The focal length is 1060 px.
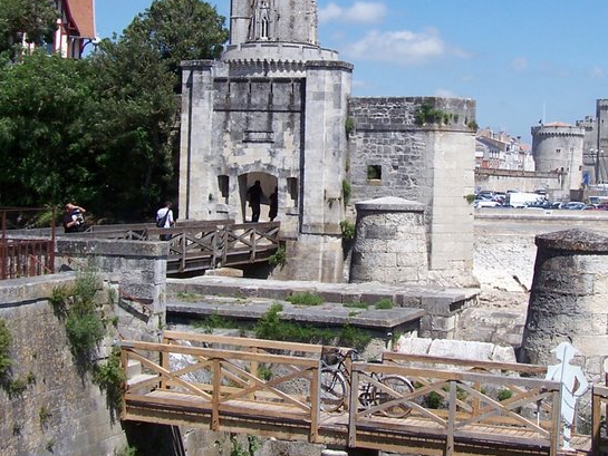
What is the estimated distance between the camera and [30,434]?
1208 centimetres

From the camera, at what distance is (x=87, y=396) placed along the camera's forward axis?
511 inches

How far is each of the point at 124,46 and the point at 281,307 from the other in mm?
12324

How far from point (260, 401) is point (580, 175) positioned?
52118 mm

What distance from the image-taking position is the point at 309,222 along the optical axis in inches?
927

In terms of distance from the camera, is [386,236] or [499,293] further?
[499,293]

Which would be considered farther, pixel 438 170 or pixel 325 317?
pixel 438 170

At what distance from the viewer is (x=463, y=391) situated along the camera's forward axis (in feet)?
44.4

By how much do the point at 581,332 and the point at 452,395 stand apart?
3.50 meters

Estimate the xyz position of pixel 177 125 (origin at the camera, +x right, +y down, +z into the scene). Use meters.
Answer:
(-3.10, -2.53, 26.33)

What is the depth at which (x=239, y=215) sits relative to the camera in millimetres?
24268

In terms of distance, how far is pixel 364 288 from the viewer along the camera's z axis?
18.5 metres

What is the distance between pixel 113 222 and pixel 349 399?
15.5m

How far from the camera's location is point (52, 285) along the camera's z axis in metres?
12.6

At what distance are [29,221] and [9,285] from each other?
14819 mm

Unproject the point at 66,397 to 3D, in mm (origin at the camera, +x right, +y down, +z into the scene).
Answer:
(-2720, 1936, 12613)

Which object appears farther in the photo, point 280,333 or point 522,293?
point 522,293

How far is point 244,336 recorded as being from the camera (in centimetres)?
1676

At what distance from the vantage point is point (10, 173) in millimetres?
25406

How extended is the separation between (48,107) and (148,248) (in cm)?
1178

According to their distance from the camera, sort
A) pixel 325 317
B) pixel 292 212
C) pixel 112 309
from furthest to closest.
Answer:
pixel 292 212 → pixel 325 317 → pixel 112 309

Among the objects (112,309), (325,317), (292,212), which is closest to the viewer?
(112,309)

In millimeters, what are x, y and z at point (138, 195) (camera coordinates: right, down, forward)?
(-4065, -812, 26595)
